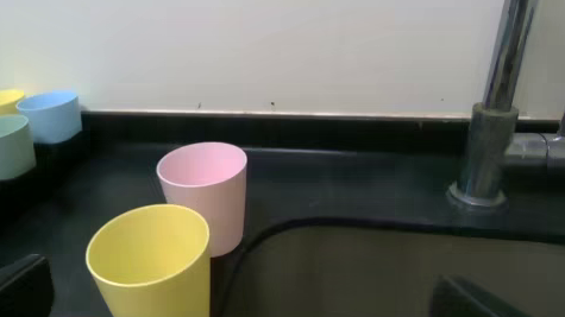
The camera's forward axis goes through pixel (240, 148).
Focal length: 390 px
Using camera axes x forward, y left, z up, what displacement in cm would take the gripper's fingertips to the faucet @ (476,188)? (27.5, -22.6, -0.3)
